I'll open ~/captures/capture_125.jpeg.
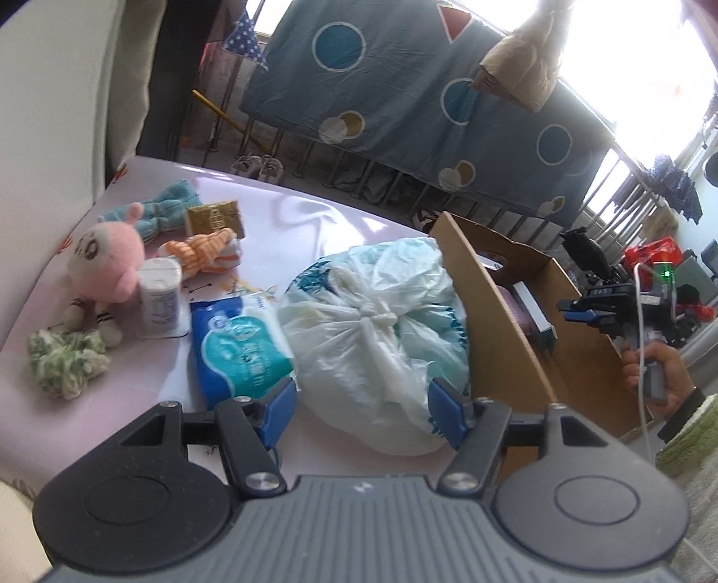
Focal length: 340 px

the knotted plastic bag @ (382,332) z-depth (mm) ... 299
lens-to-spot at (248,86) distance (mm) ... 1122
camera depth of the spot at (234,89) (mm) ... 1199
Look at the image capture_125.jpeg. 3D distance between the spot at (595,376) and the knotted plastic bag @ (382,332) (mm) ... 403
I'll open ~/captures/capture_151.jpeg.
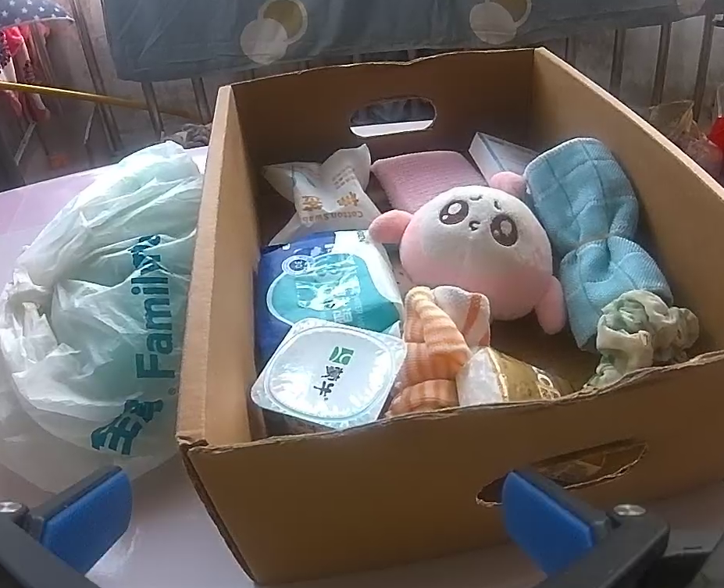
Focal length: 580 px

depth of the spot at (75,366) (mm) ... 309
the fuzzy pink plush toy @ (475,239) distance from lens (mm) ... 343
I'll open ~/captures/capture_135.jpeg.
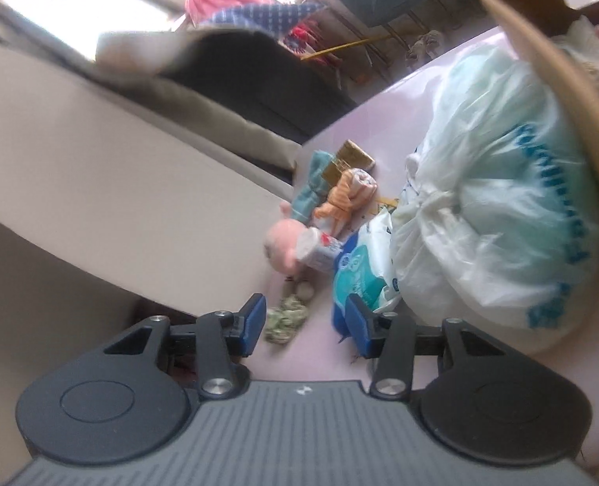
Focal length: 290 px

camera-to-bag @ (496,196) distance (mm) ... 173
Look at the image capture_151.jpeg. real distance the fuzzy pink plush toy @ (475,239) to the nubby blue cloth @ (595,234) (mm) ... 90
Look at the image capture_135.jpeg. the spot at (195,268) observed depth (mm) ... 473
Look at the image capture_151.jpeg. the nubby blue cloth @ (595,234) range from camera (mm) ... 364
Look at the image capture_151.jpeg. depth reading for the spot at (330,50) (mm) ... 1400
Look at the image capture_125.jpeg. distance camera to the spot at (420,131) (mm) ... 1299
